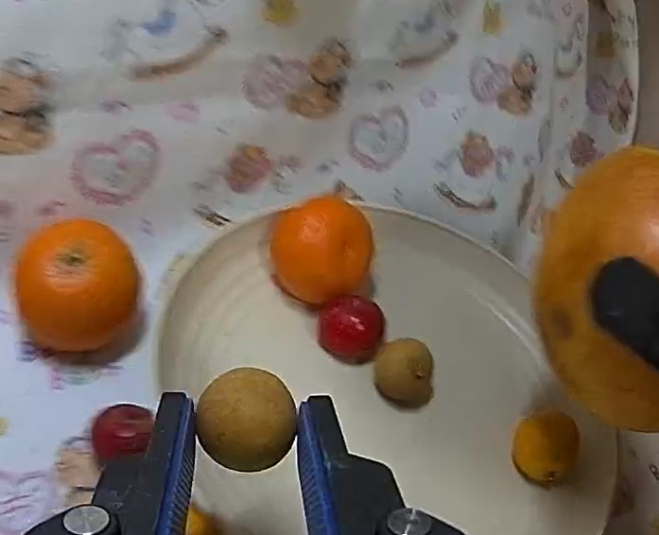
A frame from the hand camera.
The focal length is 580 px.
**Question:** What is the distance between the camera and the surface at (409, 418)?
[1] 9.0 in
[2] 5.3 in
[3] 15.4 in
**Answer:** [1] 9.0 in

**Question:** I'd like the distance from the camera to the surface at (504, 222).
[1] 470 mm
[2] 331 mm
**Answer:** [2] 331 mm

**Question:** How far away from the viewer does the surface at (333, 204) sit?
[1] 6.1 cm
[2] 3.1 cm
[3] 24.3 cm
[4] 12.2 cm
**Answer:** [3] 24.3 cm

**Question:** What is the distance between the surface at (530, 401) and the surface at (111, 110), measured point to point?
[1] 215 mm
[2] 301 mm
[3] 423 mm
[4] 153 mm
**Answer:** [1] 215 mm

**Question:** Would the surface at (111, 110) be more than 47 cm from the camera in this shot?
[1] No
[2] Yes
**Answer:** [1] No

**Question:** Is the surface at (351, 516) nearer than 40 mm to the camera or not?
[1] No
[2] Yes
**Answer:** [1] No

